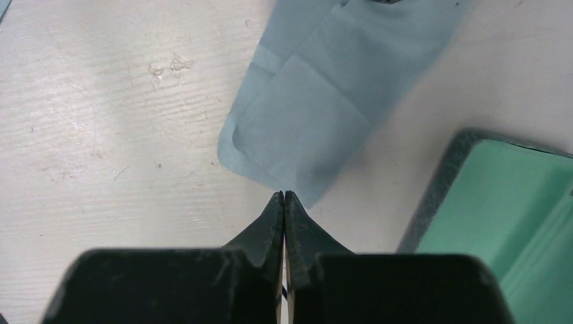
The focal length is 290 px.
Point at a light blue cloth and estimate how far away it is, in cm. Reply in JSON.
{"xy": [342, 57], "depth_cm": 14.7}
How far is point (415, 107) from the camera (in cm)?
15.6
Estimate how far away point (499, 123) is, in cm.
15.8
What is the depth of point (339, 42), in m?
0.145
